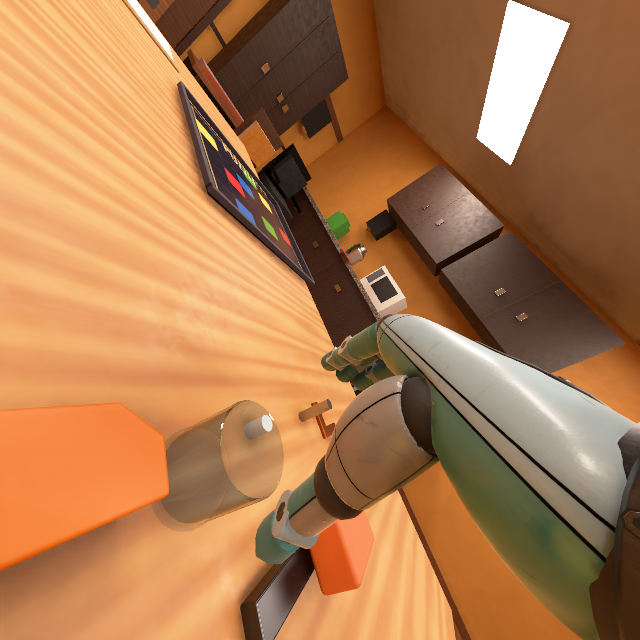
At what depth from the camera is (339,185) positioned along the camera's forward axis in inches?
189.86

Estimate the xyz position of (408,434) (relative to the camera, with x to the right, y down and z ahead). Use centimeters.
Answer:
(3.0, 3.8, 7.6)

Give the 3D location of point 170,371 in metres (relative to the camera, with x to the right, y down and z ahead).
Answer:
(-0.153, 0.053, 0.233)

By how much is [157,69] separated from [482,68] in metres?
3.579

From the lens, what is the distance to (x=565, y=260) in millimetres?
2846

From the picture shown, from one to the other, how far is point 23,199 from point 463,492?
353 millimetres

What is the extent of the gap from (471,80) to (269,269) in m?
3.941

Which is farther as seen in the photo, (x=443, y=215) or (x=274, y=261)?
(x=443, y=215)

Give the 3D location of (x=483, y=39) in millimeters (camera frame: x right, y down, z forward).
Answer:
(1694, -2906, 2358)

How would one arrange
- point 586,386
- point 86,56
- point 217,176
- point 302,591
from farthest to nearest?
point 586,386
point 217,176
point 86,56
point 302,591

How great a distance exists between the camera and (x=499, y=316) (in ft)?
8.750

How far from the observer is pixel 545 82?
2.063 m

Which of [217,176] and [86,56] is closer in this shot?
[86,56]

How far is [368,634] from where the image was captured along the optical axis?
28.9 cm

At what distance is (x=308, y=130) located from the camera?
4595mm

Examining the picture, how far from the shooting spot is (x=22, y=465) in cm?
9.7

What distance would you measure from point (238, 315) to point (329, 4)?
5.050m

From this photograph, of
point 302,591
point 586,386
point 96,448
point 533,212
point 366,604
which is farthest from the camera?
point 533,212

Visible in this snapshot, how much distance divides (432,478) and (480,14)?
515.4 cm

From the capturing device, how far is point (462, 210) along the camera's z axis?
314.1 cm

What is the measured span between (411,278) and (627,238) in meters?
2.113

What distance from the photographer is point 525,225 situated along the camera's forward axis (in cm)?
313.5

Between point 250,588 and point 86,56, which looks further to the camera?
point 86,56
